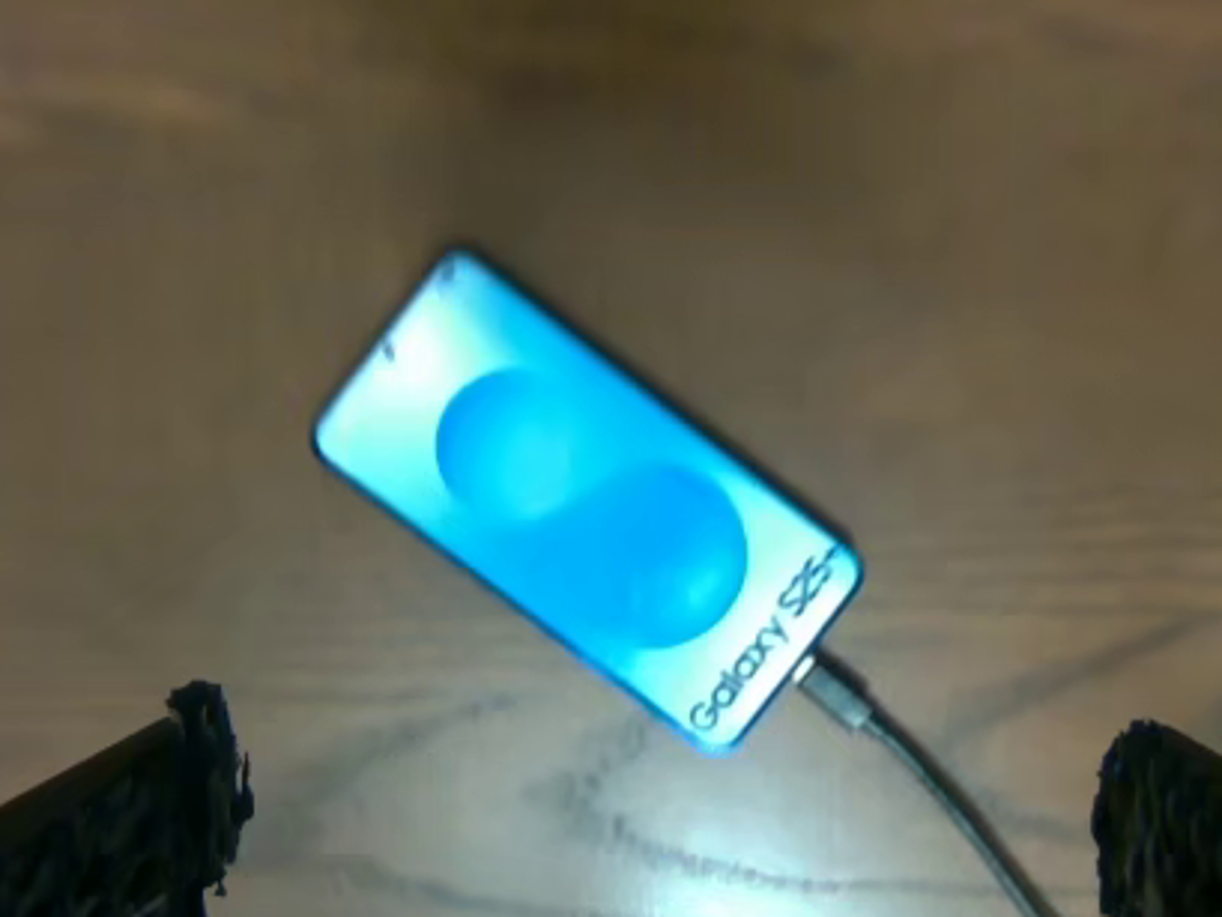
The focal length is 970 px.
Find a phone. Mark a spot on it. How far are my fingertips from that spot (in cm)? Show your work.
Where the fingertips would meet: pixel (658, 780), depth ≈ 9.5 cm
Phone: pixel (524, 452), depth ≈ 28.4 cm
Forward = object depth - fingertip depth = 28.4 - 9.5 = 18.9 cm
Right of the fingertips ≈ -4.1 cm
Down from the fingertips ≈ -2.9 cm
Total distance = √(forward² + right² + down²) = √(18.9² + (-4.1)² + (-2.9)²) = 19.6 cm
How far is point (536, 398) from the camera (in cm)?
28.3
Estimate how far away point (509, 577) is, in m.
0.286
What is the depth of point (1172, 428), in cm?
30.5
